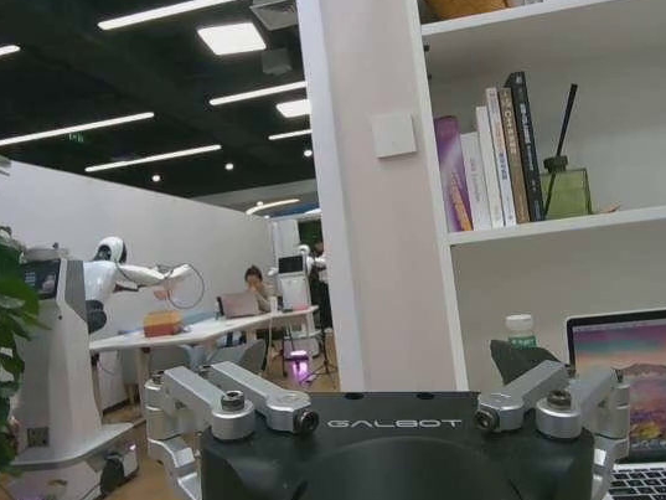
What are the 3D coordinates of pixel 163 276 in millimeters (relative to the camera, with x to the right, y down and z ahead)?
(-972, 148, 2841)

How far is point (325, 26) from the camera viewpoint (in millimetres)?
1074

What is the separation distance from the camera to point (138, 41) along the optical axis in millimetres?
5053

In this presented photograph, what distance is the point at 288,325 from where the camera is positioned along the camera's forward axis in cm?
475.8

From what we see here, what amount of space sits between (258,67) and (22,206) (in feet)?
10.583

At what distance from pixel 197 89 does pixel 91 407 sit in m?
4.388

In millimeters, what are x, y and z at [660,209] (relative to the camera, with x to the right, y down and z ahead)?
(490, -61, 704)

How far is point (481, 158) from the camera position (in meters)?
0.814

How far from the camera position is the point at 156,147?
678.3cm

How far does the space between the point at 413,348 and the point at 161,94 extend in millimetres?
5463

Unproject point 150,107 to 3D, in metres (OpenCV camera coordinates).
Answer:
(-2.204, -1.730, 5.943)

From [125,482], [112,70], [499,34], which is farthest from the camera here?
[112,70]

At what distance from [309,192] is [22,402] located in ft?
13.655

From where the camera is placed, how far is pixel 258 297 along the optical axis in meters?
4.501

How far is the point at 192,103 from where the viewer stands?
600.0 centimetres

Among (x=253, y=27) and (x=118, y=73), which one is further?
(x=118, y=73)

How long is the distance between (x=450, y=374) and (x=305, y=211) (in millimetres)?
5246

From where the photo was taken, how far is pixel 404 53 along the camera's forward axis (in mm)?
1032

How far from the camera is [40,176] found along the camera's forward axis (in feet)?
12.007

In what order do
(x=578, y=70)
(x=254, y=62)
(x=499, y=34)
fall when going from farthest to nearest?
(x=254, y=62), (x=578, y=70), (x=499, y=34)

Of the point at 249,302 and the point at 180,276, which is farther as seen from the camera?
the point at 249,302

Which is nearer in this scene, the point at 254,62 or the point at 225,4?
the point at 225,4

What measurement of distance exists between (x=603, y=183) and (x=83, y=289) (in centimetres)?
251.3
